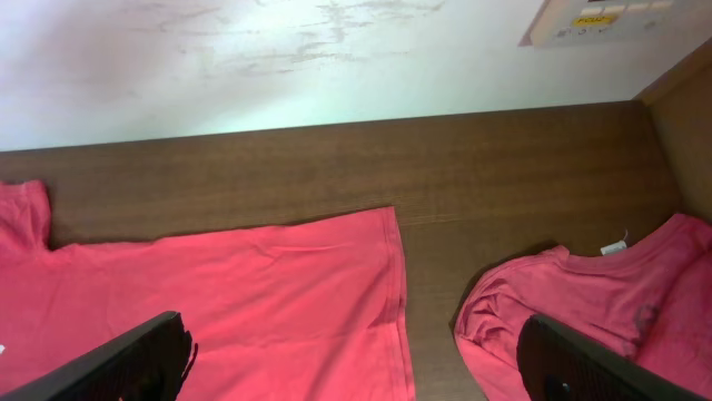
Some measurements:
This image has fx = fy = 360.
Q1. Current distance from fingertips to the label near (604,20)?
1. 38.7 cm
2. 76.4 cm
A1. 1

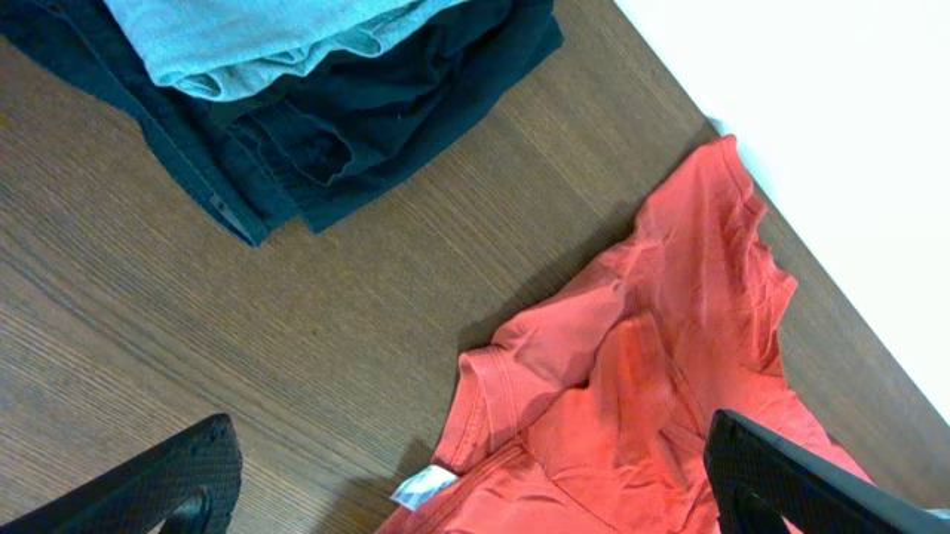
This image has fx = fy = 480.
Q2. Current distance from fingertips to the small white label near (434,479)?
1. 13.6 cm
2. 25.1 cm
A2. 2

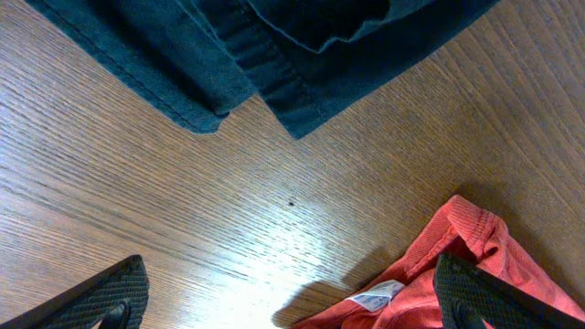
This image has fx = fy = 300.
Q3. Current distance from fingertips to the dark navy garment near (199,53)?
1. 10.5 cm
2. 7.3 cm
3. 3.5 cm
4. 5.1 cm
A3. 2

